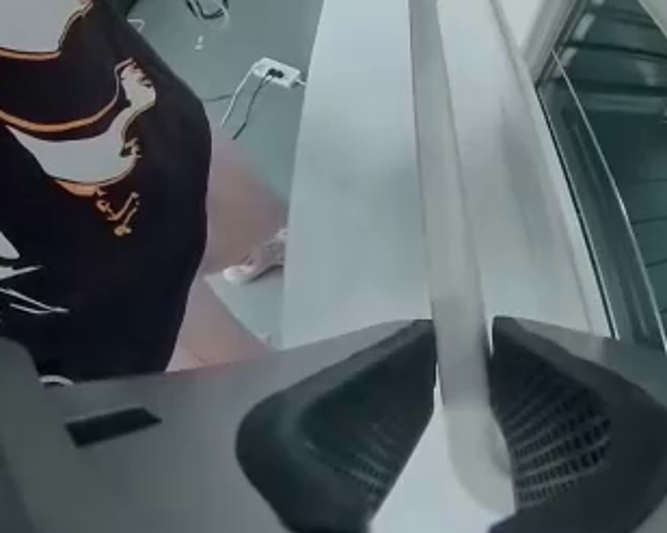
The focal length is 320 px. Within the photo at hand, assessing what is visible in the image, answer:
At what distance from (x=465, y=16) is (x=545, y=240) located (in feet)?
1.016

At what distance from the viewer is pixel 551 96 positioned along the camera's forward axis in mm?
171

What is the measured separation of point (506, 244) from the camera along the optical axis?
227mm

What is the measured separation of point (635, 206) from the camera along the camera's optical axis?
18.5 centimetres

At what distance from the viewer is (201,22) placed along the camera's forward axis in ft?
4.905

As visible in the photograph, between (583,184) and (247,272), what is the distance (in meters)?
0.993

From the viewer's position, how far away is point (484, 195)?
0.240m

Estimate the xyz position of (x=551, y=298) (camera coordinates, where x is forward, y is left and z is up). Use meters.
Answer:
(0.210, -0.154, -0.033)

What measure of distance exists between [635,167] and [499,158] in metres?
0.127

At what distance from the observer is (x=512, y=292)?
0.719 feet

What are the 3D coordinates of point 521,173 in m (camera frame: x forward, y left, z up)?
(0.234, -0.154, 0.072)

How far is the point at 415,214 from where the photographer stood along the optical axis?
24.9cm

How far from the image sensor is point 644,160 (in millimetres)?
186
